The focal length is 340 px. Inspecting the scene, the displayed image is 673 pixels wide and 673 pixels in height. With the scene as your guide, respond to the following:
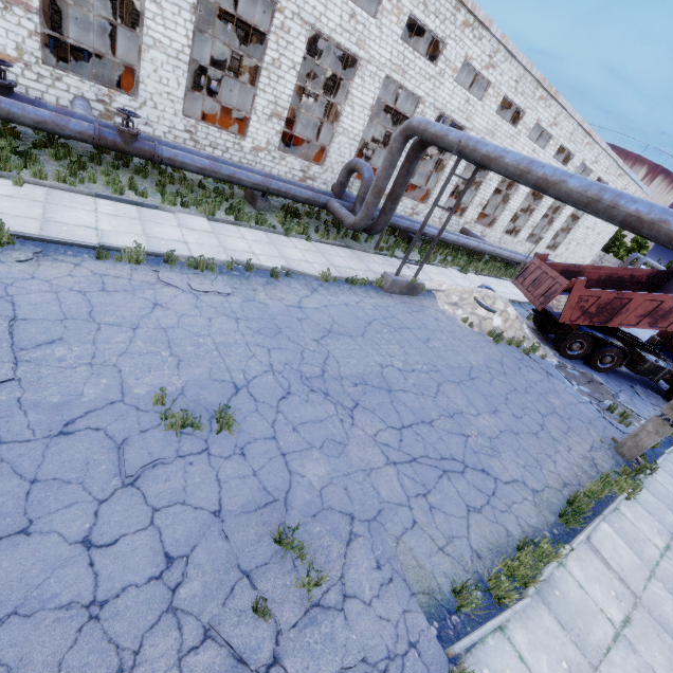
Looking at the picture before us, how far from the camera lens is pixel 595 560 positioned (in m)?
5.91

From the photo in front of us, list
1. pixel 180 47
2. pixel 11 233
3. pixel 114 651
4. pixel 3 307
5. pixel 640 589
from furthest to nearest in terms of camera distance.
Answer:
1. pixel 180 47
2. pixel 11 233
3. pixel 640 589
4. pixel 3 307
5. pixel 114 651

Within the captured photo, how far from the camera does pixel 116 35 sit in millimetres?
24515

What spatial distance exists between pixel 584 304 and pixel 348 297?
30.4 feet

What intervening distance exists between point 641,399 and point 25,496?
754 inches

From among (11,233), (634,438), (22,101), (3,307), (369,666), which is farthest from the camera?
(22,101)

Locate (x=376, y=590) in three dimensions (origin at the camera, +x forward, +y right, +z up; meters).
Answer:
(4.12, 0.48, -3.10)

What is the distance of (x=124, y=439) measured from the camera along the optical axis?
173 inches

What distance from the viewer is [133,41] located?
2511cm

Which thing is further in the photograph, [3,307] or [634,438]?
[634,438]

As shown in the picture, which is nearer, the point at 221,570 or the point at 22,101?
the point at 221,570

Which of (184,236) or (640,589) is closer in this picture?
(640,589)

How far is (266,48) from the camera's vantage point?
14.5 meters

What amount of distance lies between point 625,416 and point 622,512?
547cm

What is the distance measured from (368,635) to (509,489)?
4.09 m

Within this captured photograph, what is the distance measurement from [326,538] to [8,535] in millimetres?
3254

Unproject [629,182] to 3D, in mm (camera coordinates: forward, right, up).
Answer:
(35713, 30944, 16290)

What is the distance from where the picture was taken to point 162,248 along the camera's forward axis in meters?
8.65

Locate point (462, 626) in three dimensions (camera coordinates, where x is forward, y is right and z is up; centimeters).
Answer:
(418, 156, -359)

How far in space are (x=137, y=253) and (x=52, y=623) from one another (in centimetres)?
663

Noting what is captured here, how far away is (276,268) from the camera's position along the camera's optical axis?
31.3 ft

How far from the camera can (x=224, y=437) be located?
500 cm

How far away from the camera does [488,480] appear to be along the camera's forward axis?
21.2 feet
